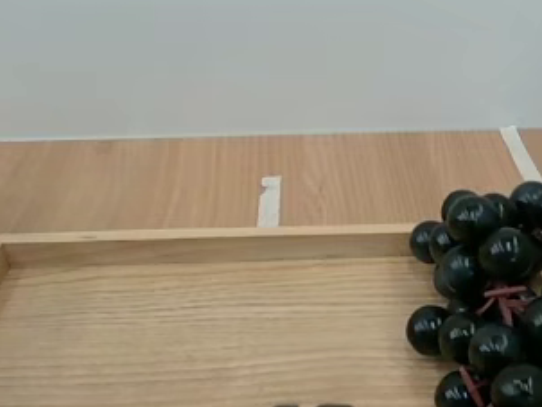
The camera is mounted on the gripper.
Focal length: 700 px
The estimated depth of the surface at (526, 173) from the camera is 428 mm.
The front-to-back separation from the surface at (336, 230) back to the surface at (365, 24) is 99 mm.
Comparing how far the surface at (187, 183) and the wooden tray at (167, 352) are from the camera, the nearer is the wooden tray at (167, 352).
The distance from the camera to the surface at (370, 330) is 309 mm.
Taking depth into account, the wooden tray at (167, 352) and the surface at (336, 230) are 101 mm apart.
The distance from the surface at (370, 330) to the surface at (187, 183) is 176 mm.
